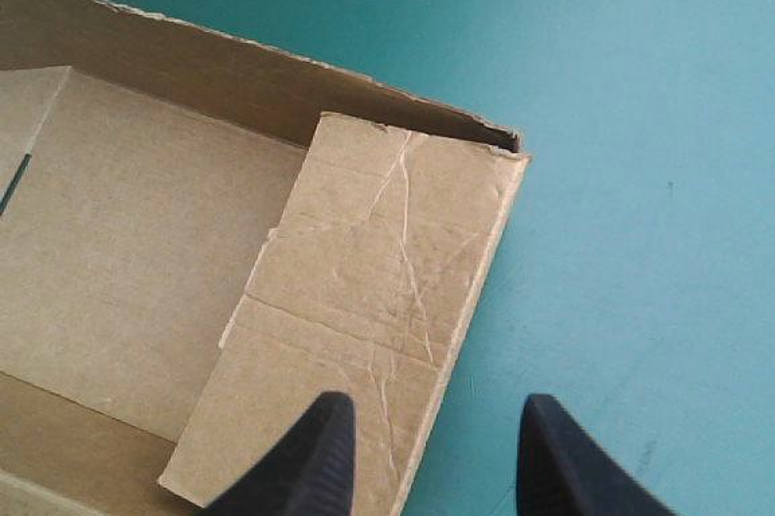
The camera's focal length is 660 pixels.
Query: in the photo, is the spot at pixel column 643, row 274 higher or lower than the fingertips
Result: The spot at pixel column 643, row 274 is higher in the photo.
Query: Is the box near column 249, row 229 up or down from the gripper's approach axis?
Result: You'd move down.
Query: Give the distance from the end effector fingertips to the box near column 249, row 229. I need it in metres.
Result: 0.280 metres away.
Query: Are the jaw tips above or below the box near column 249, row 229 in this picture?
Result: The jaw tips appear below the box near column 249, row 229 in the picture.
